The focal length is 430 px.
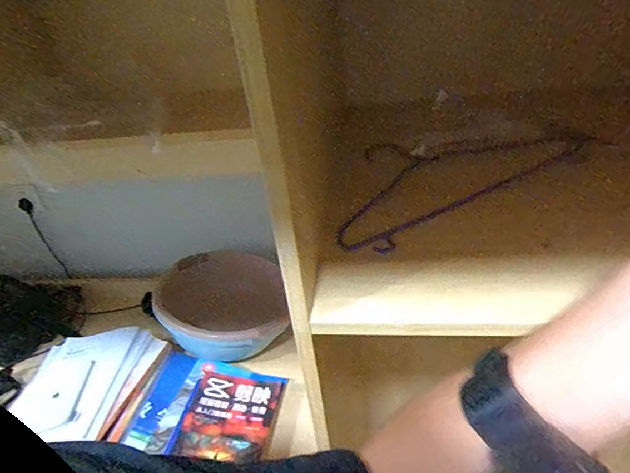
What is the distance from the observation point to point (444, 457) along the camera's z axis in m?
0.295

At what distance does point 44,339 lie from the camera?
1191mm

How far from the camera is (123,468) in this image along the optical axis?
0.248 m

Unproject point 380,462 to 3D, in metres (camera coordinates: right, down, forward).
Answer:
(0.044, 0.154, 0.293)

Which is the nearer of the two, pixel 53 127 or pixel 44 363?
pixel 53 127

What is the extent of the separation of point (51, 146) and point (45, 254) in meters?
0.521

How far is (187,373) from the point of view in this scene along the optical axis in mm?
927

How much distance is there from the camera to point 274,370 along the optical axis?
3.177 feet

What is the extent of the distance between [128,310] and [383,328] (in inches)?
38.44

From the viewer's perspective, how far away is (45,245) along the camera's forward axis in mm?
1121

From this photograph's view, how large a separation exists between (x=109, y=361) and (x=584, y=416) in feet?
2.931

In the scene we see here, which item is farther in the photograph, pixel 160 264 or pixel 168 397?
pixel 160 264

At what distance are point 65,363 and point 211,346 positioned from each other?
0.323m

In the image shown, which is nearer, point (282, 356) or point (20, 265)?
point (282, 356)

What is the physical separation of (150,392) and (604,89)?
3.075 feet

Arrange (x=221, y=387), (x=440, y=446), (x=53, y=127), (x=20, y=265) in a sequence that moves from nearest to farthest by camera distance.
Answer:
(x=440, y=446), (x=53, y=127), (x=221, y=387), (x=20, y=265)

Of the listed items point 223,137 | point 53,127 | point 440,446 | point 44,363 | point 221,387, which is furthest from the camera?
point 44,363

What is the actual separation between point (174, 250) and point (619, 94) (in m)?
0.992

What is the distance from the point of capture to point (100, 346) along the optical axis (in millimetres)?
917

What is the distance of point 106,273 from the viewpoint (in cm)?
121.4

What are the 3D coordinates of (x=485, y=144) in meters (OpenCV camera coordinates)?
(0.253, -0.136, 0.637)

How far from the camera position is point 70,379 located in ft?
2.965

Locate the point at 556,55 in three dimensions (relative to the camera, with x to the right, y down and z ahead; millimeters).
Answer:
(307, -229, 546)
